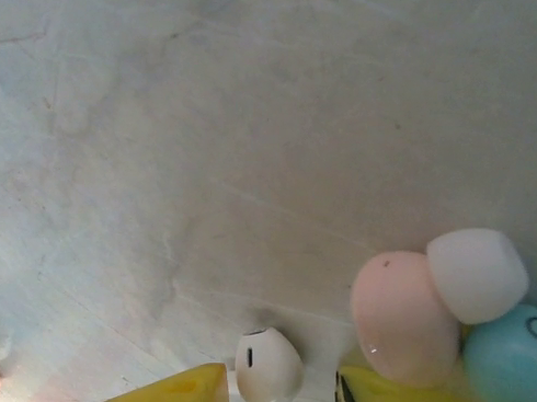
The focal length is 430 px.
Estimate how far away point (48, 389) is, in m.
0.20
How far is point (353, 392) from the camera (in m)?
0.07
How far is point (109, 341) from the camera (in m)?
0.14
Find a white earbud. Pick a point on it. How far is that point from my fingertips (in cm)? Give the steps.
Where the fingertips would meet: at (281, 386), depth ≈ 9.3 cm
White earbud: at (269, 362), depth ≈ 8.6 cm
Forward = object depth − fingertip depth = 8.6 − 9.3 = -0.7 cm
Right of the fingertips ≈ -0.3 cm
Down from the fingertips ≈ -0.7 cm
Total distance = √(forward² + right² + down²) = √((-0.7)² + (-0.3)² + (-0.7)²) = 1.0 cm
